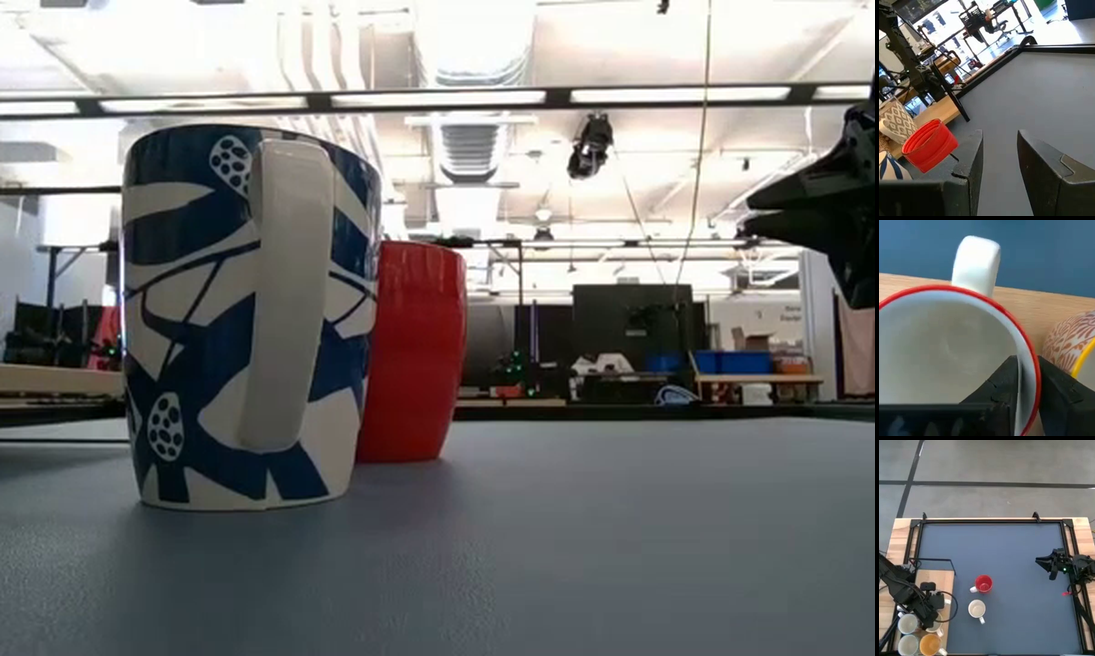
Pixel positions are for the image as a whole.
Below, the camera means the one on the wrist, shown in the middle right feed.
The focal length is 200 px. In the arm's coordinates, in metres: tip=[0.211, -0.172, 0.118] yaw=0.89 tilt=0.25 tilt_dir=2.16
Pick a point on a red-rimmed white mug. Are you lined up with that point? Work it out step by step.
Red-rimmed white mug: pixel (937, 349)
Where the gripper would land: (1025, 363)
Error right in the image ~ -0.060 m
Error up in the image ~ 0.001 m
Image right, in the arm's axes = (cos(yaw), sin(yaw)) = (cos(0.89), sin(0.89)) = (0.629, 0.777)
Image up, in the arm's axes = (-sin(yaw), cos(yaw)) = (-0.777, 0.629)
Move = error right * image right + error up * image up = -0.060 * (0.629, 0.777) + 0.001 * (-0.777, 0.629) = (-0.039, -0.046) m
Target = tip + move = (0.211, -0.172) + (-0.039, -0.046) = (0.172, -0.218) m
Distance to move = sqrt((-0.039)**2 + (-0.046)**2) = 0.060 m
Lined up (within 0.02 m)? 0.060 >= 0.02, so no
